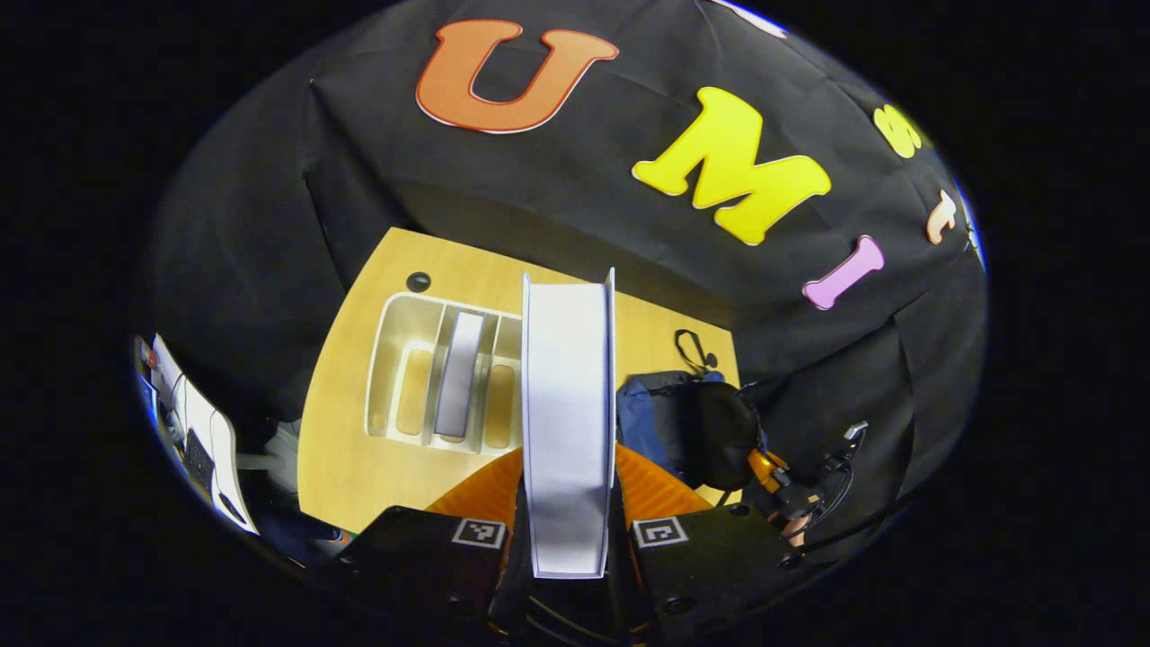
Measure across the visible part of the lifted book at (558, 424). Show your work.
True span ≈ 3.9 cm
Edge pixels: (522, 425), (615, 424)
Span in pixels = sqrt((615 - 522)^2 + (425 - 424)^2) = 93 px
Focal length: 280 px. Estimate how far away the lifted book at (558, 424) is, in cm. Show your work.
Distance from the camera = focal length * true span / span in pixels = 280 * 3.9 / 93 = 11.7 cm
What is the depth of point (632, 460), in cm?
12.2
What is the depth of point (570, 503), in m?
0.10
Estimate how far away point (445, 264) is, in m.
0.59
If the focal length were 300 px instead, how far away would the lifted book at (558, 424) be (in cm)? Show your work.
Distance from the camera = focal length * true span / span in pixels = 300 * 3.9 / 93 = 12.6 cm
